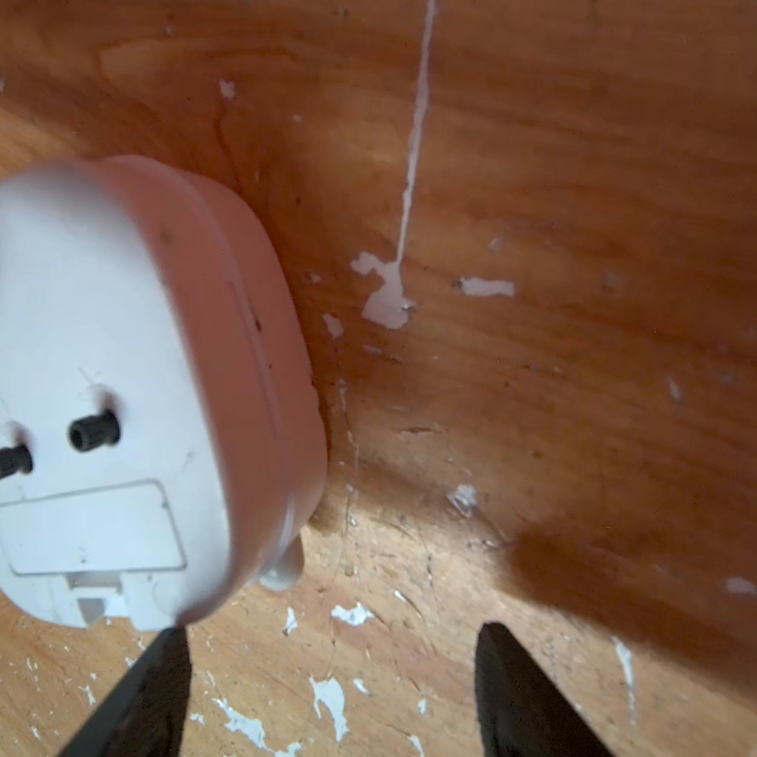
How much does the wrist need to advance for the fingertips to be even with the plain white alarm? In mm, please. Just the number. 20
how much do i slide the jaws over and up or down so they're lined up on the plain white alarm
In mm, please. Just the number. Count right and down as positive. -44, -49
